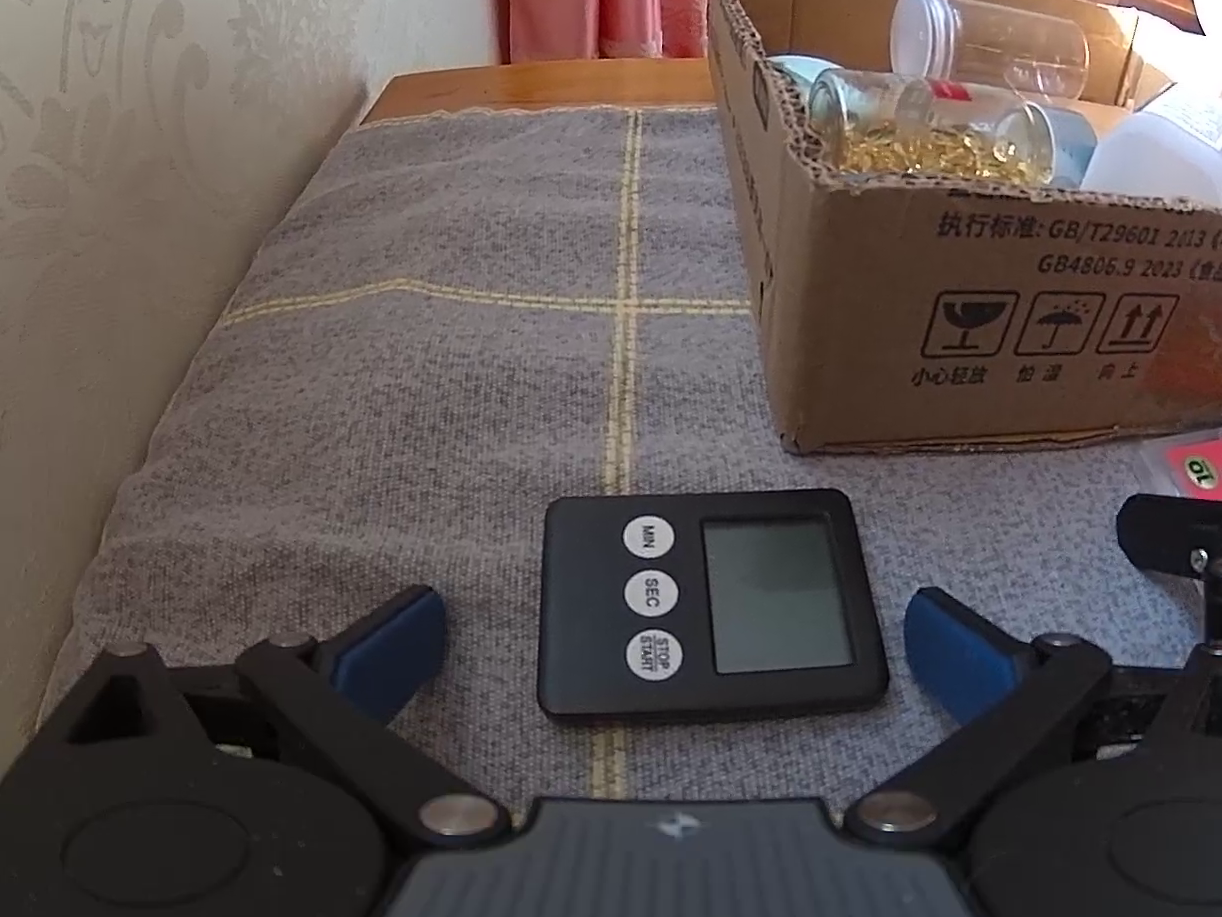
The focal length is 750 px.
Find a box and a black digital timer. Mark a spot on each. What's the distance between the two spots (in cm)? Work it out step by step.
Box: pixel (1087, 328), depth ~ 15.7 cm
Black digital timer: pixel (712, 603), depth ~ 15.0 cm
Gap across the image ~ 10.8 cm
Depth gap = 15.7 - 15.0 = 0.7 cm
Straight-line distance = sqrt(gap across the image**2 + depth gap**2) = sqrt(10.8**2 + 0.7**2) = 10.8 cm
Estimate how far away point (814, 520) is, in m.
0.165
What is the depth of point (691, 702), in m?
0.135
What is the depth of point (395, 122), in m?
0.321
